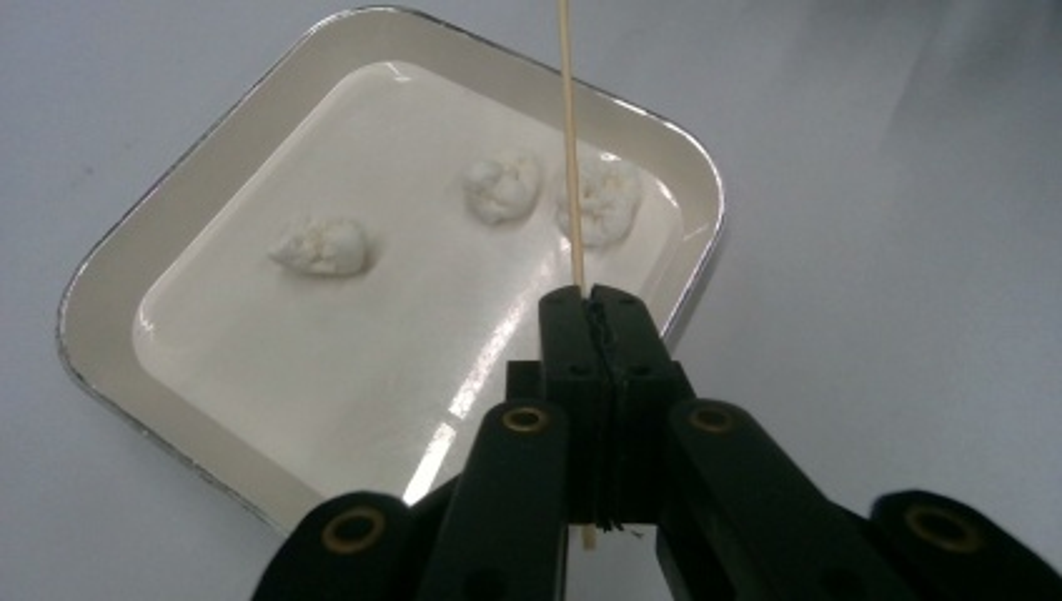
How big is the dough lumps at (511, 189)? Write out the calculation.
True size ≈ 2.3 cm
Opposite edges: (467, 195), (539, 186)
Size in pixels = √((539 - 467)² + (195 - 186)²) = 73 px
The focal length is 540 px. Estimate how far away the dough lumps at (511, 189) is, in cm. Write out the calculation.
Depth = focal length · true size / size in pixels = 540 · 2.3 / 73 = 17.0 cm
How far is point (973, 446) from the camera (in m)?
0.145
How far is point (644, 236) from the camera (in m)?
0.168
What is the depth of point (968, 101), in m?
0.187
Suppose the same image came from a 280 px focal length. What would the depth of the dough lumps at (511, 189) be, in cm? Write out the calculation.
Depth = focal length · true size / size in pixels = 280 · 2.3 / 73 = 8.8 cm
